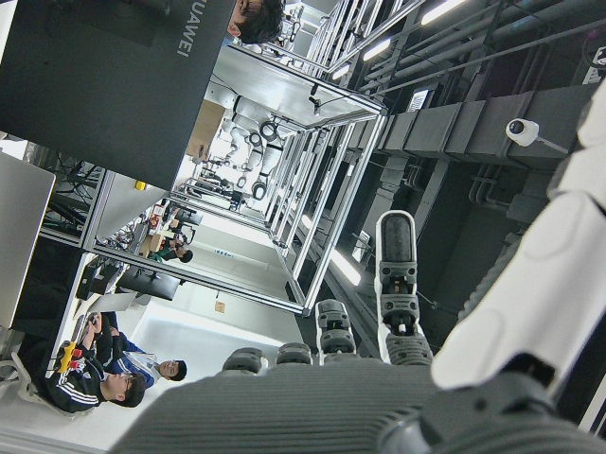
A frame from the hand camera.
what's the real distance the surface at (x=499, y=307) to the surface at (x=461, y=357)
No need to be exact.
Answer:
12 millimetres
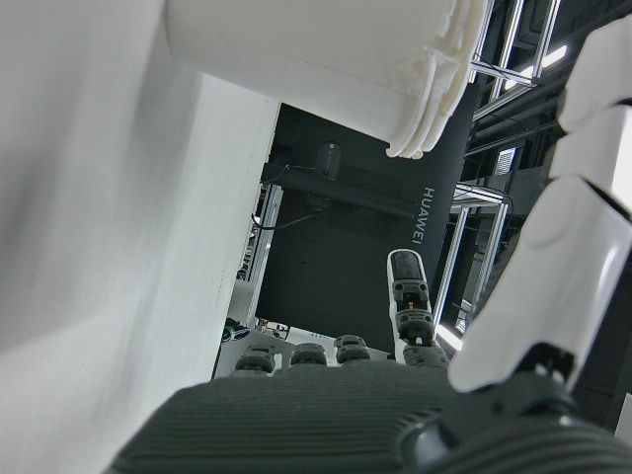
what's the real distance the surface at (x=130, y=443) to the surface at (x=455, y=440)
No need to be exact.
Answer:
61 millimetres
